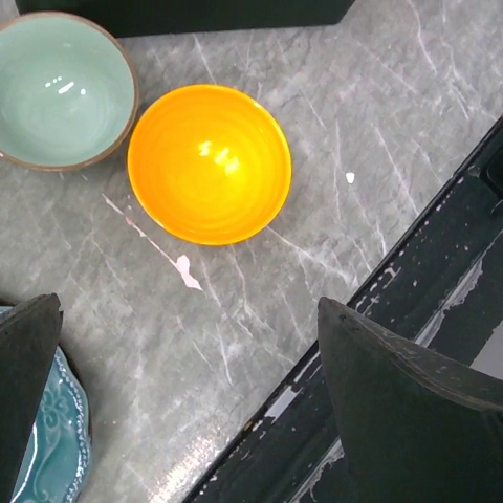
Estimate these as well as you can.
Q: How long would a straight line from the orange-yellow bowl at (210,159) to the pale green bowl at (49,72) be? A rough figure will do.
A: 142mm
Q: Would the orange-yellow bowl at (210,159) make it through a 70mm-wide passage?
A: Nope
Q: How far away does the orange-yellow bowl at (210,159) sit from the point where this was shot? A rough figure will do.
A: 374mm
